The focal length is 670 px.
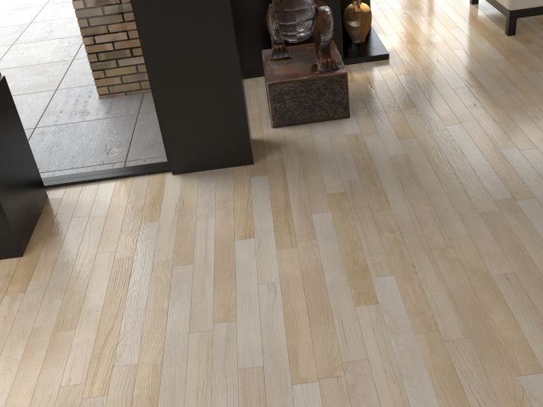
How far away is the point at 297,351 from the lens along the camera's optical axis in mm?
2602

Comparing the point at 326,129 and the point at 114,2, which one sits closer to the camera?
the point at 114,2

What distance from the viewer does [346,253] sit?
3.13 metres

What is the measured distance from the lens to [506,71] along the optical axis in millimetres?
4783

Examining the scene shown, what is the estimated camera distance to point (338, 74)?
4273 millimetres

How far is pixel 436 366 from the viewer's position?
2448mm

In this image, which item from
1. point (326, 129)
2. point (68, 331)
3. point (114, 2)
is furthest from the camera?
point (326, 129)

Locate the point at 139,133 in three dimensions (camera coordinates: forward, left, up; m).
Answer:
(4.00, 0.77, 0.40)

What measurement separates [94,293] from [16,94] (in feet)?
4.60

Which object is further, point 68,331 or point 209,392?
point 68,331

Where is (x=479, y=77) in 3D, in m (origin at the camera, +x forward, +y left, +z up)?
(4.75, -1.44, 0.87)

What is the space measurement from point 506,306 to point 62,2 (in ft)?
8.74

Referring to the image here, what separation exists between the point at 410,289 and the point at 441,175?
3.28 feet

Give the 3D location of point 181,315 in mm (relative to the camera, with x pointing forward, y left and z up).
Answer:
(2883, 388, -483)

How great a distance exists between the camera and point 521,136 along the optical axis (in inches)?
155

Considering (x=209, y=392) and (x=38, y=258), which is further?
(x=38, y=258)

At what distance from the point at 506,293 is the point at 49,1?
2684 mm

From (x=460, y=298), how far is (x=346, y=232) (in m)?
0.71

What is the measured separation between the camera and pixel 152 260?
328 centimetres

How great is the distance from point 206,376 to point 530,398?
1.18m

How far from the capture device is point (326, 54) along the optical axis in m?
4.37

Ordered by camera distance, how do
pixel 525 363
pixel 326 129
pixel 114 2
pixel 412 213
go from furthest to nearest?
pixel 326 129 > pixel 114 2 > pixel 412 213 > pixel 525 363

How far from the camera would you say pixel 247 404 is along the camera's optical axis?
2394 mm
